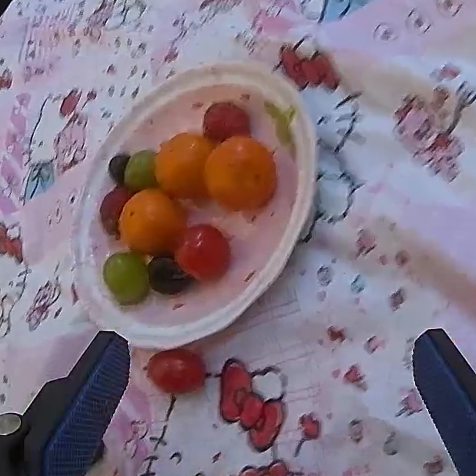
Measured point to point, the small dark round fruit at (169, 279) and the plate at (262, 240) are 0.063 metres apart.
Edge to edge, the red cherry tomato at (204, 250) spans 0.032 metres.
